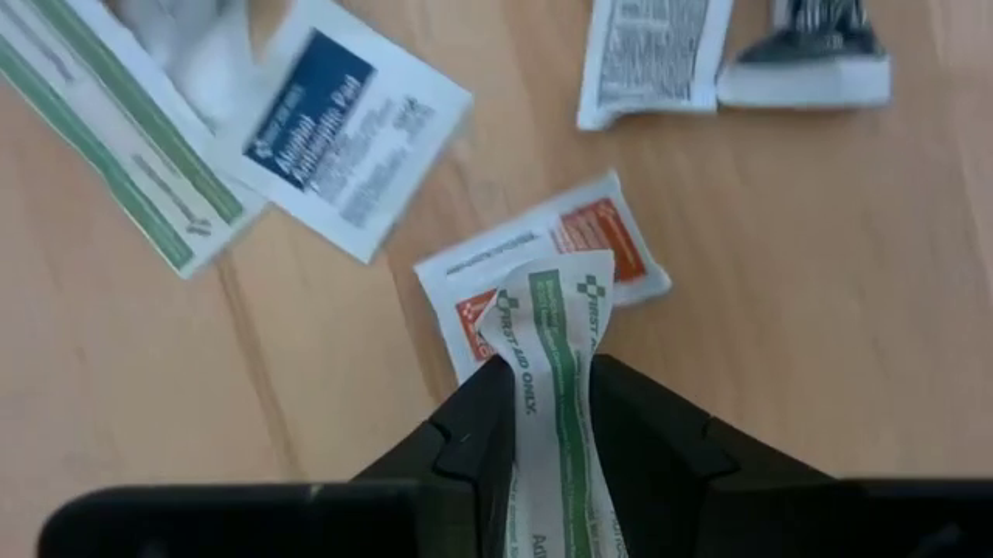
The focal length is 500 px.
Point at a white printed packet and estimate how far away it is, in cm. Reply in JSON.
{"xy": [657, 37], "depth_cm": 11.3}
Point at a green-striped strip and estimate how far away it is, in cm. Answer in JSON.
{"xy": [39, 93], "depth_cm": 13.5}
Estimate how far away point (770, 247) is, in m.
0.12
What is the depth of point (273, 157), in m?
0.13
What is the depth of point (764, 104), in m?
0.11
